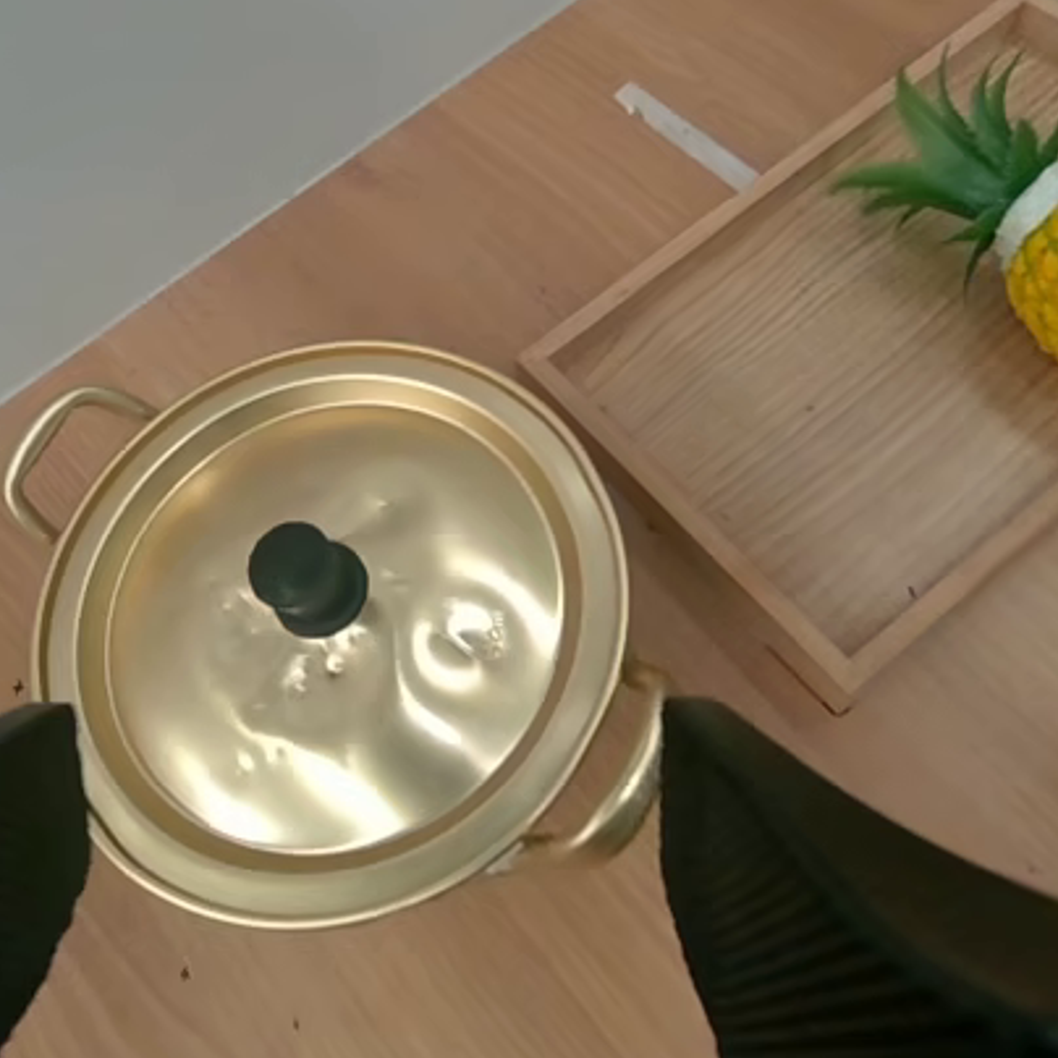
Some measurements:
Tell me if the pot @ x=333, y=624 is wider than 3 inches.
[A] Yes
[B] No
A
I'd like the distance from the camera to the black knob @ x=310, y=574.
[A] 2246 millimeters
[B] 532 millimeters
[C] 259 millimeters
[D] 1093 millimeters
C
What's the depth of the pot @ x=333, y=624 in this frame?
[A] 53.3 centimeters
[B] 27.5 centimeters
B
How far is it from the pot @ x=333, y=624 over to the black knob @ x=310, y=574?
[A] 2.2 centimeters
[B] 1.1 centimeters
A
